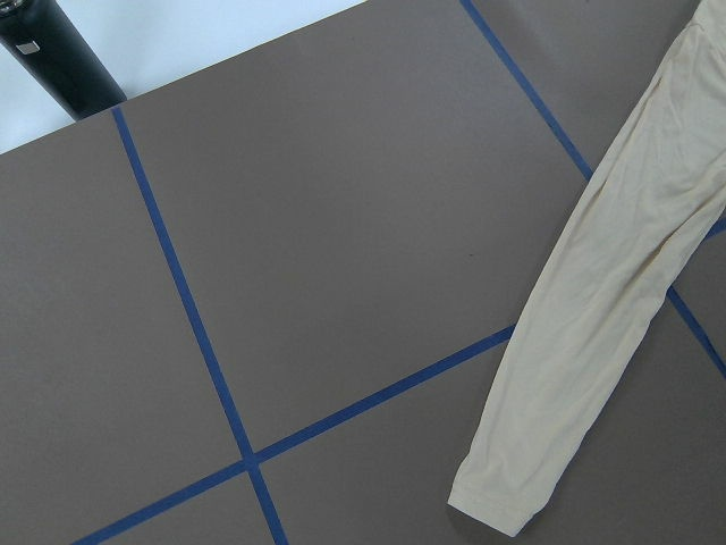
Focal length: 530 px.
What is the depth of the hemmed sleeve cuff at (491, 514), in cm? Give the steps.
True size: about 6.0 cm
Endpoints: (449, 498), (523, 526)
Apparent size = sqrt((523 - 449)^2 + (526 - 498)^2) = 79 px
Depth = focal length * true size / apparent size = 530 * 6.0 / 79 = 40.3 cm
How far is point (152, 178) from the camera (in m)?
0.541
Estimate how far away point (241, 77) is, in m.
0.575
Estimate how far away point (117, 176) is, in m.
0.544
